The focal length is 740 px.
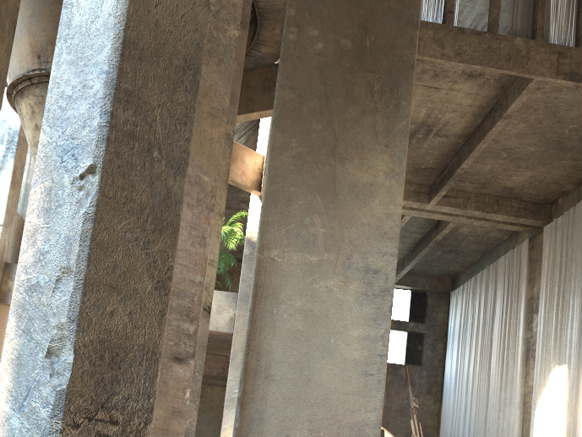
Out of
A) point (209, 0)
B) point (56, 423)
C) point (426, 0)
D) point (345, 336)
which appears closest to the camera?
point (56, 423)

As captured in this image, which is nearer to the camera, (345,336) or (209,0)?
(209,0)

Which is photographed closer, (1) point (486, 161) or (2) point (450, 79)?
(2) point (450, 79)

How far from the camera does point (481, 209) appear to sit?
70.3 ft

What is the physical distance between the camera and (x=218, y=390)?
92.0 ft

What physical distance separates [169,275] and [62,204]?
346mm

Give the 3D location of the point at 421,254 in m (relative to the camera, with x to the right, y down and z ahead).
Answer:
(4.52, 1.26, 25.91)

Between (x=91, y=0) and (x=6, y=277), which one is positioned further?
(x=6, y=277)

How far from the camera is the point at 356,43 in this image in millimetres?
6344

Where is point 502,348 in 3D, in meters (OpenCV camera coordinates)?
(6.64, 4.03, 22.84)

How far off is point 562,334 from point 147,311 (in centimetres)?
1866

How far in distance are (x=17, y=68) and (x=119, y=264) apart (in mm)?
6958

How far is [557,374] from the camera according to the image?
18.6 meters

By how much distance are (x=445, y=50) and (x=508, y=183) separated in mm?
7331

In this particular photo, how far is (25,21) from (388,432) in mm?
23747

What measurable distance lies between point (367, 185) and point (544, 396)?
50.3 feet

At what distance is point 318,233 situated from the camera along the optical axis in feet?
19.1

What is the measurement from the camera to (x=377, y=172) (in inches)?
237

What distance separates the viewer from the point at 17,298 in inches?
82.0

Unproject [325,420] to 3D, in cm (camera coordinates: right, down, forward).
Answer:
(26, 149, 538)

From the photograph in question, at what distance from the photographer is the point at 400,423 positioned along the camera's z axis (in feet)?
93.8

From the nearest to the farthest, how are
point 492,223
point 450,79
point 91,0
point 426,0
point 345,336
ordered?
1. point 91,0
2. point 345,336
3. point 426,0
4. point 450,79
5. point 492,223

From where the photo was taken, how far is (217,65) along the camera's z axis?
543 centimetres
